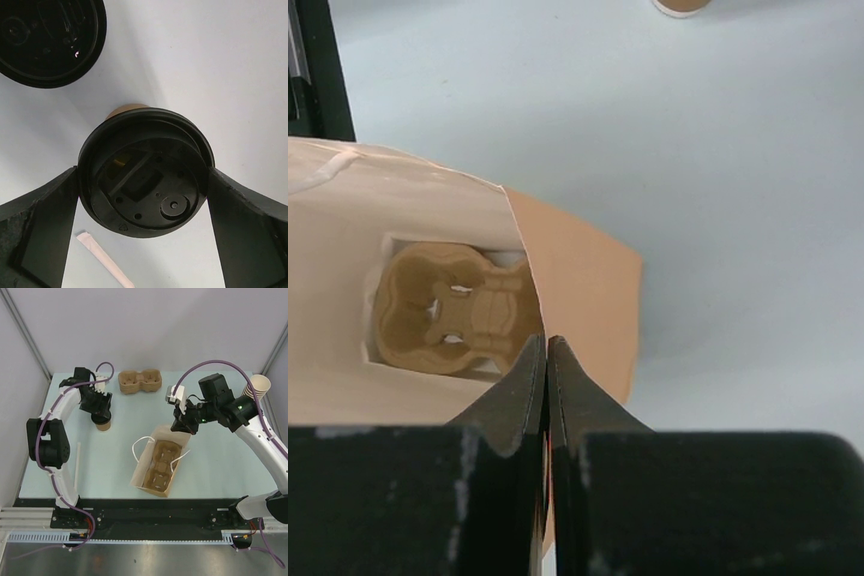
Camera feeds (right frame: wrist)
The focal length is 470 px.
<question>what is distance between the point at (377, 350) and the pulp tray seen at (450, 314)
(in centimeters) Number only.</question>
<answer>6.8</answer>
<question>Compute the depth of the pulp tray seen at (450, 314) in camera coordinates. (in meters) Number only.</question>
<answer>0.393</answer>
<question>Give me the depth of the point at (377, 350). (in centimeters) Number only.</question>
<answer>38.4</answer>
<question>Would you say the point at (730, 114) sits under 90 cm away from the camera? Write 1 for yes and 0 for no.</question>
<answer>1</answer>
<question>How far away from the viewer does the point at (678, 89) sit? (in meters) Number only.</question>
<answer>0.450</answer>
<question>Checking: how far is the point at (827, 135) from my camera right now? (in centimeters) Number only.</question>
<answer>45.0</answer>
